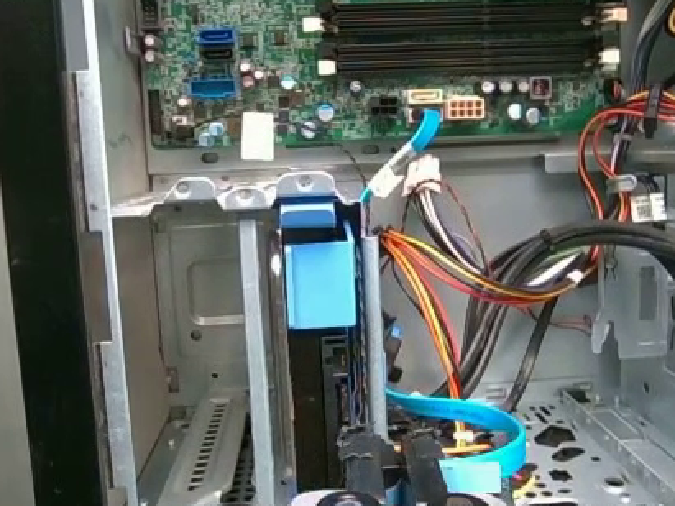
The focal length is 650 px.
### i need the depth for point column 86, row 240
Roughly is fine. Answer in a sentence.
From the viewpoint of this photo, point column 86, row 240 is 7 in away.

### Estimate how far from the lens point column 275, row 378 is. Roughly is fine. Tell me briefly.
The camera depth at point column 275, row 378 is 9 in.

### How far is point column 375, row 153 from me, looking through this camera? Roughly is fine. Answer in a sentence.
From the lens, point column 375, row 153 is about 14 in away.

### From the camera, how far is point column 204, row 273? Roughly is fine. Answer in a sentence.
In camera coordinates, point column 204, row 273 has a depth of 14 in.

